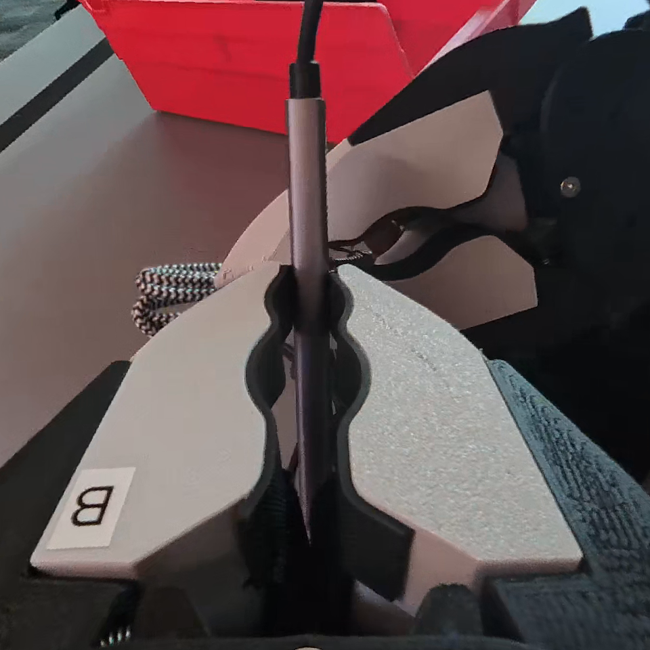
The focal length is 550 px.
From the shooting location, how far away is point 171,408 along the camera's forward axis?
85 mm

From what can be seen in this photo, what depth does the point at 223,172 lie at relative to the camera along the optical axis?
0.40m

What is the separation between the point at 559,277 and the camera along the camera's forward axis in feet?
0.53

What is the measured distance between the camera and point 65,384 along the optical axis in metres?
0.30

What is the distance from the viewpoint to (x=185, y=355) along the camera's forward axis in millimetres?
96

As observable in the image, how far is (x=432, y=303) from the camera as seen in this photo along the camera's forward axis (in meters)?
0.16

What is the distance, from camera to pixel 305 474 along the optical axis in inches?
5.53

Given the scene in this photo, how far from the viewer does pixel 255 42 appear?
348 mm

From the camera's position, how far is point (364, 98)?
13.22 inches
